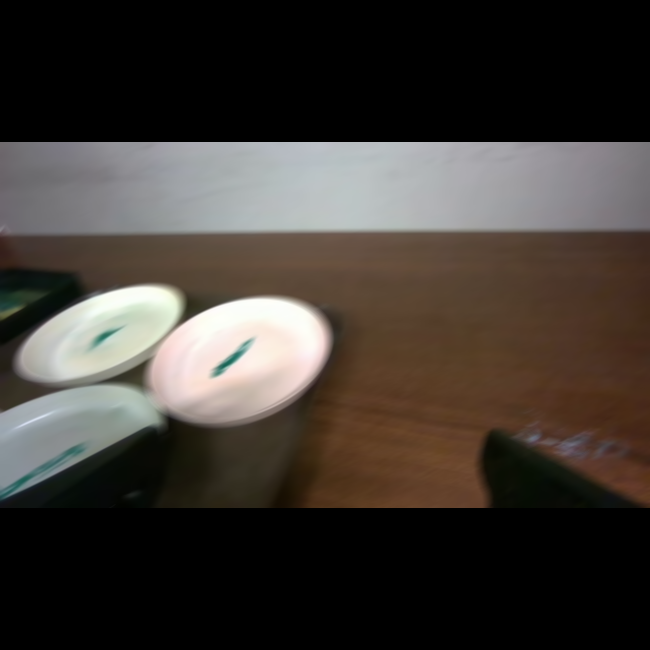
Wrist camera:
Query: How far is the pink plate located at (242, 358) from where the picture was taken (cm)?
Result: 36 cm
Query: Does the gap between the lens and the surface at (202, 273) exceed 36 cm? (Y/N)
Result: Y
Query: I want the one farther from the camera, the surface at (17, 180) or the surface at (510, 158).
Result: the surface at (17, 180)
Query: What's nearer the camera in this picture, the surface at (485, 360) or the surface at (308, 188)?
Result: the surface at (485, 360)
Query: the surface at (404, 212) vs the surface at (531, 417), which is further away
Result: the surface at (404, 212)
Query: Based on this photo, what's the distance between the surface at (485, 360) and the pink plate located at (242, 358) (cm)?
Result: 25 cm
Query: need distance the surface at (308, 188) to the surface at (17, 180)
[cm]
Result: 67 cm
